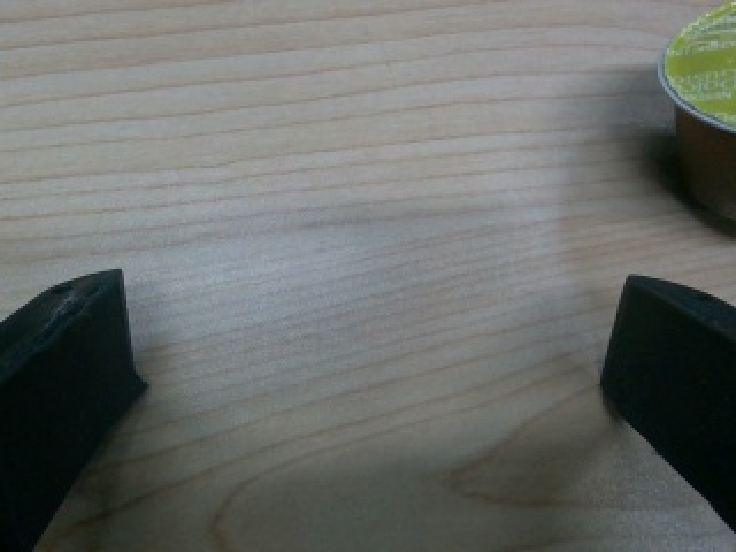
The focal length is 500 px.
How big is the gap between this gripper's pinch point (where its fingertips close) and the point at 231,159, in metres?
0.05

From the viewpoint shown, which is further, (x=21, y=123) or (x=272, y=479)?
(x=21, y=123)

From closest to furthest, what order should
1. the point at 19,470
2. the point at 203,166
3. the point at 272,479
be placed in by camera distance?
the point at 19,470
the point at 272,479
the point at 203,166

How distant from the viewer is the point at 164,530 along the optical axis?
84 mm

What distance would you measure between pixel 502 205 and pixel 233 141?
0.214ft

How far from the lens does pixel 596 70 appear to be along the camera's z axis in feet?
0.45

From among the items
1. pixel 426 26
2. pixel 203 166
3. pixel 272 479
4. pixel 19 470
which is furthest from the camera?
pixel 426 26

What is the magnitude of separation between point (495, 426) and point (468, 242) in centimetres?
3.9

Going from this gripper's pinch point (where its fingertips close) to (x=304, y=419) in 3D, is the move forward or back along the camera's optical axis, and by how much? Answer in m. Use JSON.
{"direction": "back", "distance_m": 0.021}

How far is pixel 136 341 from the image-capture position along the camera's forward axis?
0.317ft

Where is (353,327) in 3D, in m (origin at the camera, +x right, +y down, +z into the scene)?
(-0.003, 0.010, 0.101)

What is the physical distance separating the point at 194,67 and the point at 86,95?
2.8 cm

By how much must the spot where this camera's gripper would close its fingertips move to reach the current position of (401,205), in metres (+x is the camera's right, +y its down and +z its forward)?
(0.008, -0.023, 0.000)

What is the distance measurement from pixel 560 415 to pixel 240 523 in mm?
62

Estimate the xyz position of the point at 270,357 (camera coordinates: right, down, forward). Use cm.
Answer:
(-2.0, 1.6, 9.8)

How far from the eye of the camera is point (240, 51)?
130 mm

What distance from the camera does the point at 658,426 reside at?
0.264 ft

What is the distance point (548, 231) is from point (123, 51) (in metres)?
0.12

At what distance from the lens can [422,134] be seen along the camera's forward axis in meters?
0.12

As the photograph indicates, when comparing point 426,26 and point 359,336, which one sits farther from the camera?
point 426,26

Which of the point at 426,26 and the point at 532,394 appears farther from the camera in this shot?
the point at 426,26

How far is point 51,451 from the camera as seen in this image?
63 millimetres

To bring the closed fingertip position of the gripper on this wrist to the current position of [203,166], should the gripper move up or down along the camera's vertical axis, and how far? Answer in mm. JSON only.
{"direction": "up", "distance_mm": 33}

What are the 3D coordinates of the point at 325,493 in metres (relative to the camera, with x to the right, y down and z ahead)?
(-0.008, 0.039, 0.088)

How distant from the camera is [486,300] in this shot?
0.350ft

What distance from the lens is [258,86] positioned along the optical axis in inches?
4.97

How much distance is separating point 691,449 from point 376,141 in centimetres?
8.6
